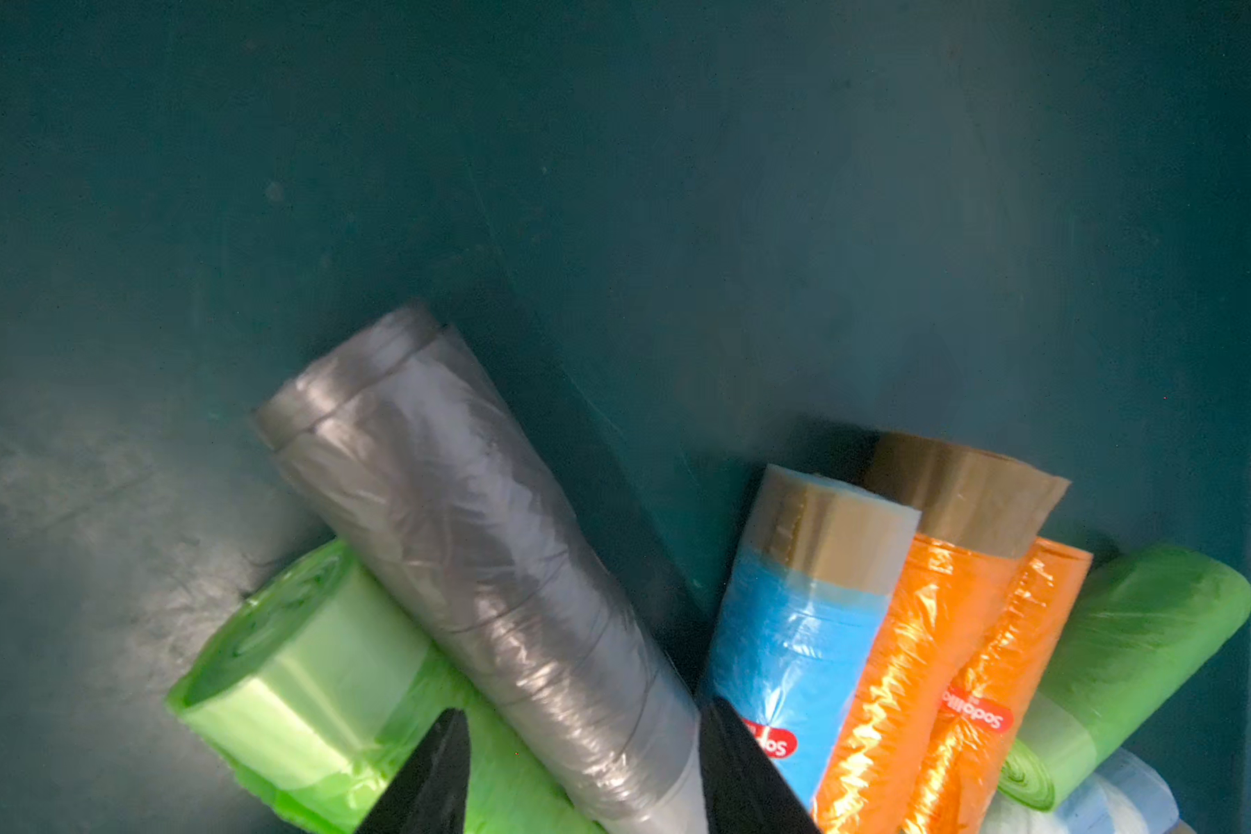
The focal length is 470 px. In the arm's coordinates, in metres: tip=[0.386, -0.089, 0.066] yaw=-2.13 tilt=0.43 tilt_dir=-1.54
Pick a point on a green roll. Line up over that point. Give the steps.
Green roll: pixel (314, 690)
Going straight down, the gripper lands at: (561, 677)
Offset right in the image ≈ -0.048 m
Offset up in the image ≈ 0.009 m, after correcting for the viewing angle (in raw pixels, the point is below the landing spot)
Image right, in the arm's axes = (cos(yaw), sin(yaw)) = (cos(-2.13), sin(-2.13)) = (-0.531, -0.848)
Image up, in the arm's axes = (-sin(yaw), cos(yaw)) = (0.848, -0.531)
Move = offset right · image right + offset up · image up = -0.048 · (-0.531, -0.848) + 0.009 · (0.848, -0.531) = (0.033, 0.036) m
Goal = tip + move = (0.386, -0.089) + (0.033, 0.036) = (0.419, -0.053) m
Distance to move = √(0.033² + 0.036²) = 0.049 m
Lined up to begin with (within 0.02 m)? 0.049 ≥ 0.02, so no
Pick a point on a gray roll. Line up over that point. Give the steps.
Gray roll: pixel (393, 436)
Going straight down, the gripper lands at: (561, 677)
Offset right in the image ≈ -0.030 m
Offset up in the image ≈ 0.054 m
Image right, in the arm's axes = (cos(yaw), sin(yaw)) = (cos(-2.13), sin(-2.13)) = (-0.531, -0.848)
Image up, in the arm's axes = (-sin(yaw), cos(yaw)) = (0.848, -0.531)
Move = offset right · image right + offset up · image up = -0.030 · (-0.531, -0.848) + 0.054 · (0.848, -0.531) = (0.062, -0.003) m
Goal = tip + move = (0.386, -0.089) + (0.062, -0.003) = (0.448, -0.092) m
Distance to move = √(0.062² + (-0.003)²) = 0.062 m
Lined up to begin with (within 0.02 m)? 0.062 ≥ 0.02, so no
